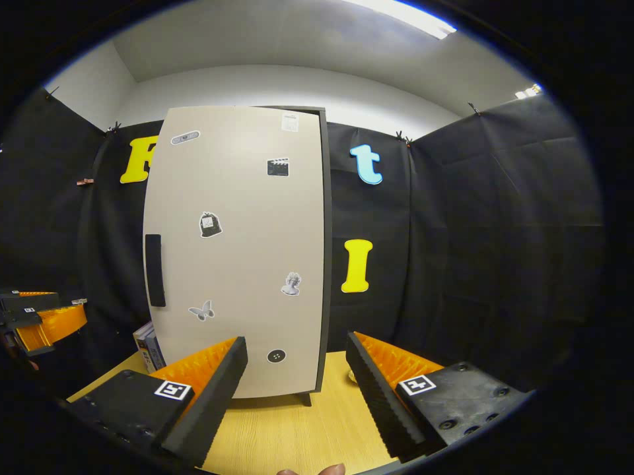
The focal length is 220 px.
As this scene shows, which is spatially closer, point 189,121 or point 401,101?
point 189,121

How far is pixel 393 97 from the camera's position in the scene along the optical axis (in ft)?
4.313

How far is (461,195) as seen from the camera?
81.4cm

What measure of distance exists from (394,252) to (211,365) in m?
1.173

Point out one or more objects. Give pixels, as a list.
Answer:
- cabinet door (242, 264)

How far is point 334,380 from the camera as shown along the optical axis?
62.6cm

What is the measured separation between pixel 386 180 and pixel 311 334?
1.030m

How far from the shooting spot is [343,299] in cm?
107.6

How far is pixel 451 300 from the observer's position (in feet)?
2.738

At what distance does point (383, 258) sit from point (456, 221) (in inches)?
18.20

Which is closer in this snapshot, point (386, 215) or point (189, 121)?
point (189, 121)

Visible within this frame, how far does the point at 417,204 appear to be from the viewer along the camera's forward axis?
112.8 cm

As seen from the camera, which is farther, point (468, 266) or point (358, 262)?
point (358, 262)

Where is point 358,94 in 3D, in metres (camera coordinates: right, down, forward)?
(0.352, -1.184, 1.196)

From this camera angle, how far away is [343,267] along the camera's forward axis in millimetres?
1070

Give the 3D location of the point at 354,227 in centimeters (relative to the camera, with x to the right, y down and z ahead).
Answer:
(19.4, -5.6, 107.8)

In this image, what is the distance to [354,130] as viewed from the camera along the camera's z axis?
1105 mm

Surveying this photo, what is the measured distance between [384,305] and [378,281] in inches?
7.28
